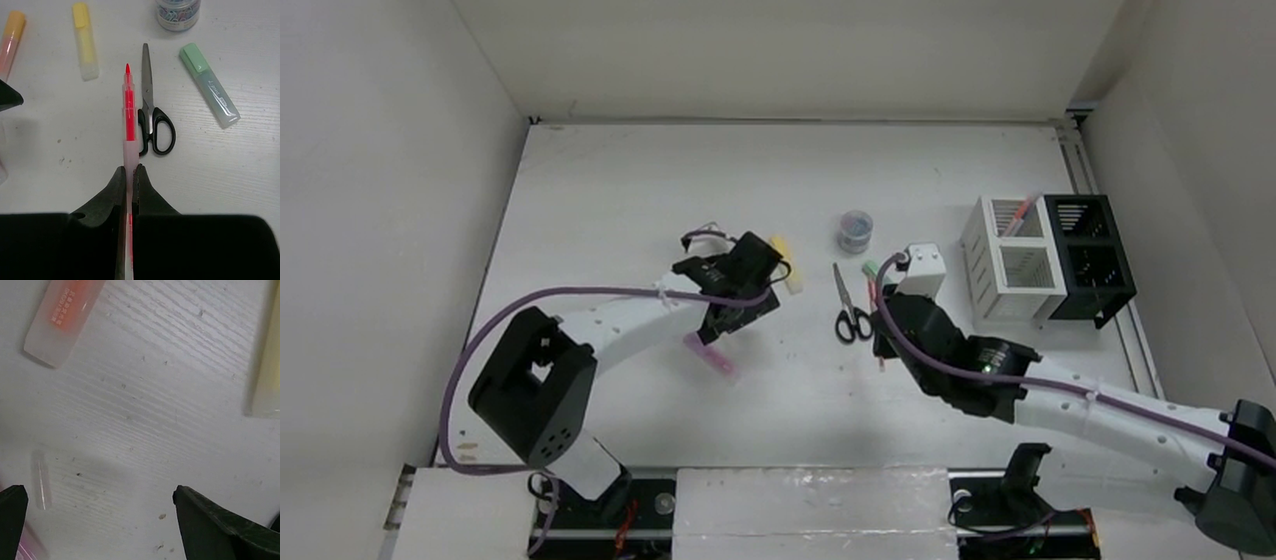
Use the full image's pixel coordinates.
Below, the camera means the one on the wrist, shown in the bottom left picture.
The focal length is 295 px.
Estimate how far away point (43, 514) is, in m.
0.196
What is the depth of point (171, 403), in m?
0.186
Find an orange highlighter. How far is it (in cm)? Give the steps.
Pixel: (67, 309)
Edges: (41, 302), (84, 323)
Span in pixels = sqrt((84 - 41)**2 + (323 - 302)**2) = 48 px
Actual span ~ 2.4 cm
Depth = focal length * actual span / span in pixels = 295 * 2.4 / 48 = 14.8 cm
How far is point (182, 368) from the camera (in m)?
0.179
